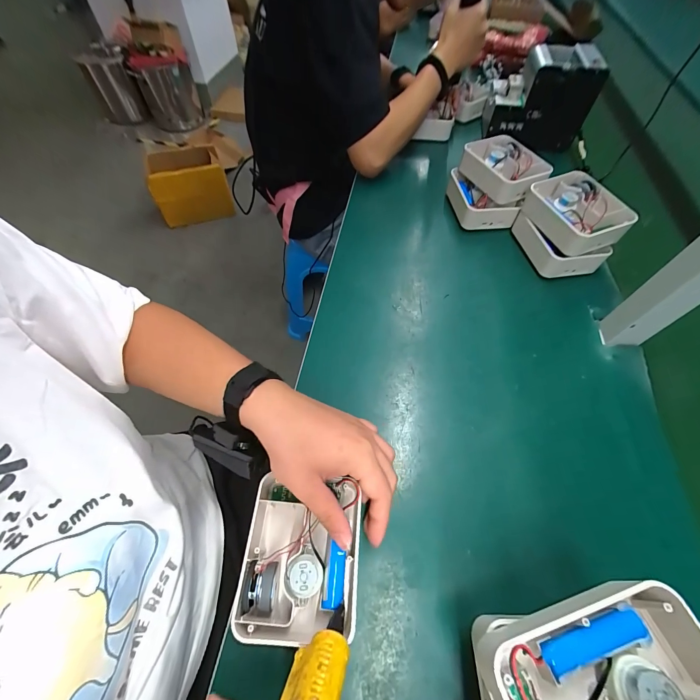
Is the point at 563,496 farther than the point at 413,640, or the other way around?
the point at 563,496

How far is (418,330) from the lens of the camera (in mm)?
461

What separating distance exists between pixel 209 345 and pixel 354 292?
24.1 cm

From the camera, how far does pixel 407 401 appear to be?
0.398 m

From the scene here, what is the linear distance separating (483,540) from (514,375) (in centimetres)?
20.2

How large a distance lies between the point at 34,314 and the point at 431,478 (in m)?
0.398

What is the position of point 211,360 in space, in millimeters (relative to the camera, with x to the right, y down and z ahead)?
(-150, 11, 343)

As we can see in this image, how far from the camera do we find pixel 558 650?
7.62 inches

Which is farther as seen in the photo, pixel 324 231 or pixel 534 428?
pixel 324 231

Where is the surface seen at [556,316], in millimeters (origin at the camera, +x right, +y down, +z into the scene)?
(303, -49, 469)

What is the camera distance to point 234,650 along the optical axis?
0.804 ft

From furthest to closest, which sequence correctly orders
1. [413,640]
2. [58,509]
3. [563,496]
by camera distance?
[563,496]
[413,640]
[58,509]

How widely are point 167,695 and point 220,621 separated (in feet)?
0.220

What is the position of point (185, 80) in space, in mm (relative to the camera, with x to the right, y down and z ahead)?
(-828, -1353, 1601)

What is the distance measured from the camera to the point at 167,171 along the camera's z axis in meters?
1.470

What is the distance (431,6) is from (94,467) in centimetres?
172.6

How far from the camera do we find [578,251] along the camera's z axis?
465 mm

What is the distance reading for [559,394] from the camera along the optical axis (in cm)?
39.8

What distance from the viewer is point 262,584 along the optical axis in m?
0.273

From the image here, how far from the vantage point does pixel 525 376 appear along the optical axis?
416 millimetres

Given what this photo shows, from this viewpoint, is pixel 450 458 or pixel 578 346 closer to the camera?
pixel 450 458

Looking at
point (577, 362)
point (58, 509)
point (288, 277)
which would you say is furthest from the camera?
point (288, 277)

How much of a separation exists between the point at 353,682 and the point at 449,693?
3.14 inches
